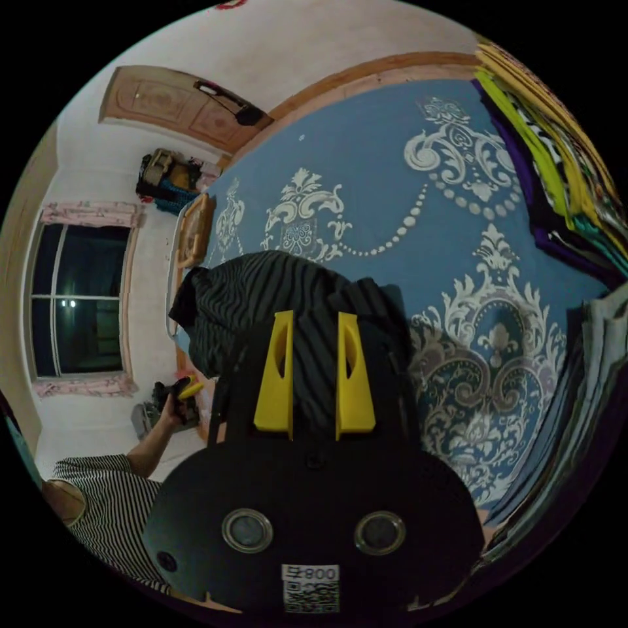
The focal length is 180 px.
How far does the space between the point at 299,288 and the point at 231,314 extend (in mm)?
248

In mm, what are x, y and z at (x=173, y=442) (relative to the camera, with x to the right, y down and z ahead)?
(-2363, 2017, 2061)

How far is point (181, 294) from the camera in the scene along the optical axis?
64.0cm

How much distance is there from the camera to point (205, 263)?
2.503 ft

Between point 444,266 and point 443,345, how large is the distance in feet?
0.391

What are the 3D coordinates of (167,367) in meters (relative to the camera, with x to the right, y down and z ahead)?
(-2.703, 0.852, 2.621)

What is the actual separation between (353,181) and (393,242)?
0.171 metres

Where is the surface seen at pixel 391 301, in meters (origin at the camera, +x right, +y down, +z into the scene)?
(0.122, -0.031, 0.284)

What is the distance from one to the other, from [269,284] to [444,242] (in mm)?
358

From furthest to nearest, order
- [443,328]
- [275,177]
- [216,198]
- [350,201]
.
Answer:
[216,198] → [275,177] → [350,201] → [443,328]

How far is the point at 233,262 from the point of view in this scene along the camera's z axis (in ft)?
1.790

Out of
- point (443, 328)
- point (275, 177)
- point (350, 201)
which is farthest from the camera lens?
point (275, 177)

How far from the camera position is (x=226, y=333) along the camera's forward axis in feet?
1.731

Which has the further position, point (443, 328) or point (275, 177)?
point (275, 177)

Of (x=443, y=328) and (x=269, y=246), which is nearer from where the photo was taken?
(x=443, y=328)

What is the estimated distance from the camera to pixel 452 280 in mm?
225

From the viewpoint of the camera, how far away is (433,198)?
0.230m

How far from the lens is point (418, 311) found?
10.14 inches

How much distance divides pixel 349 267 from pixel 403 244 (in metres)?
0.106

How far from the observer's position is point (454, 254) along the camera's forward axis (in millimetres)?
220

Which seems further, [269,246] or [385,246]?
[269,246]

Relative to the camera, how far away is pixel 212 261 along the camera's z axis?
0.707 meters

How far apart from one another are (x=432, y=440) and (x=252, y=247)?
64.4cm
